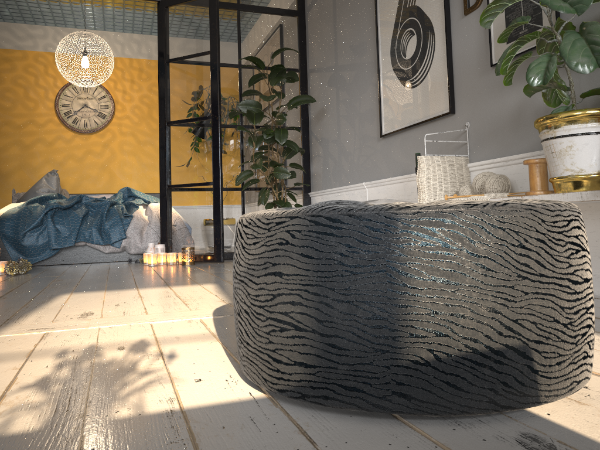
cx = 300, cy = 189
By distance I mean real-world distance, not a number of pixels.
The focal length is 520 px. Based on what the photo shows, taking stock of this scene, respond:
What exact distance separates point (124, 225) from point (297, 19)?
2.56 meters

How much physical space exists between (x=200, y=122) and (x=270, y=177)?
0.76 meters

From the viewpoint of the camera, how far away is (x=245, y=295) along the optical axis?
97cm

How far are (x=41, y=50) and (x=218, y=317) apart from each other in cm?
624

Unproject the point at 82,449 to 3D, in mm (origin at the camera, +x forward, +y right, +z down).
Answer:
(742, -311, 371)

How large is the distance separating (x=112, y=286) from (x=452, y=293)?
2.44 meters

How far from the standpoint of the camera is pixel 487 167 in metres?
2.59

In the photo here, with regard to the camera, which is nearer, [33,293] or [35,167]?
[33,293]

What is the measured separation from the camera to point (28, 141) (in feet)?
21.6

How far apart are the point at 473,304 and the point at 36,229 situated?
14.9ft

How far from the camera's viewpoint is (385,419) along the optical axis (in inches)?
32.4

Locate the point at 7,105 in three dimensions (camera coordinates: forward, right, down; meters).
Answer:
(6.54, -3.69, -1.06)

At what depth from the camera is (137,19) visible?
21.7 ft

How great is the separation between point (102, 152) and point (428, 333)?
6762mm

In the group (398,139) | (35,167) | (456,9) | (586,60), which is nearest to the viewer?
(586,60)

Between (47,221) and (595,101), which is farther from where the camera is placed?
(47,221)

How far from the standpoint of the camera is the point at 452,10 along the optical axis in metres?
2.88

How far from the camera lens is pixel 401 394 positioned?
2.56ft

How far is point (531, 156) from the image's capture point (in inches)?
90.7

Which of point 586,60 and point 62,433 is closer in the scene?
point 62,433

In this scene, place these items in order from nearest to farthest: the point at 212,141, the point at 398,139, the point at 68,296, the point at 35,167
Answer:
the point at 68,296, the point at 398,139, the point at 212,141, the point at 35,167

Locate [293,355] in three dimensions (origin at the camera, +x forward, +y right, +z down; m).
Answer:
(0.86, -0.01, 0.27)

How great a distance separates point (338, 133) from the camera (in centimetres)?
436
